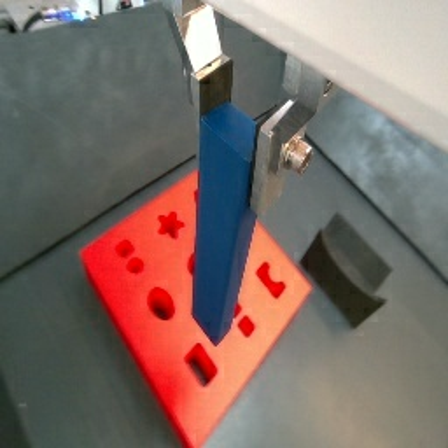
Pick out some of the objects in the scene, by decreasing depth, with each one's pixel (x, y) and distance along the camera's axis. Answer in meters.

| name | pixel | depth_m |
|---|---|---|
| black curved block | [338, 258] | 0.498 |
| red shape sorting board | [140, 270] | 0.379 |

